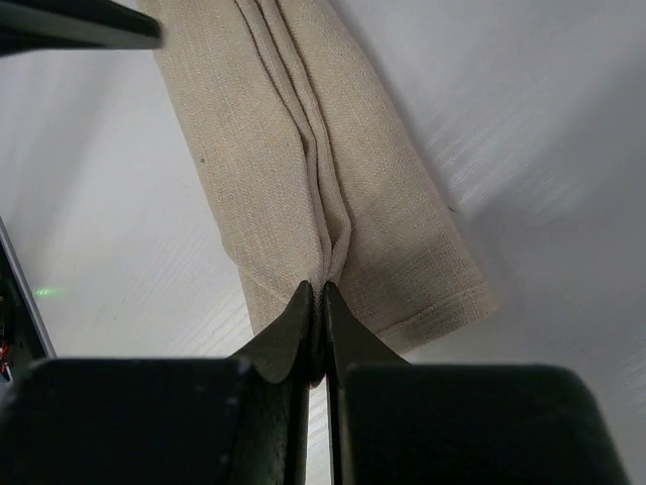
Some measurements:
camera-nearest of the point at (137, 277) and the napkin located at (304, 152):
the napkin located at (304, 152)
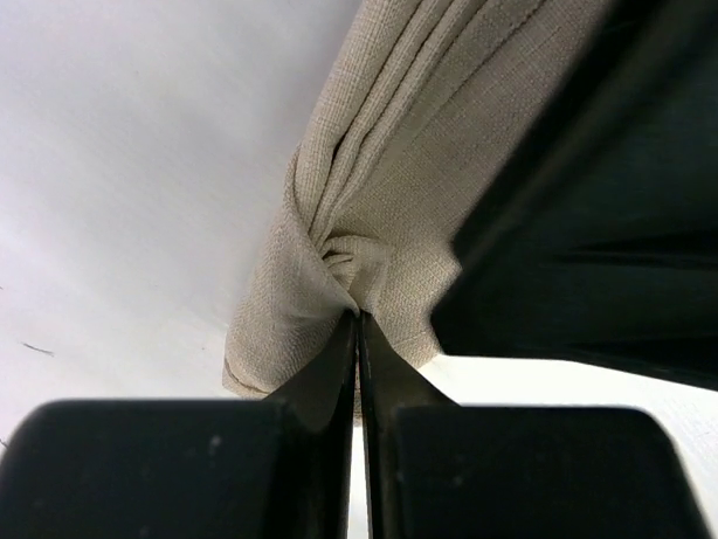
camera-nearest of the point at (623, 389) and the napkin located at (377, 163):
the napkin located at (377, 163)
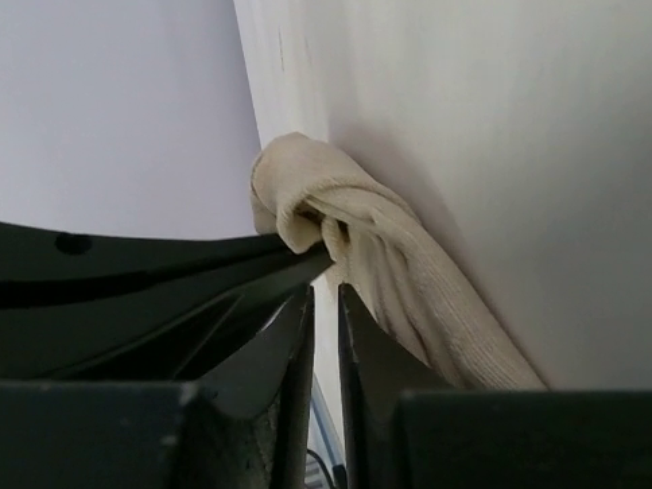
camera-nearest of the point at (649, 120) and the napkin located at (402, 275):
the point at (649, 120)
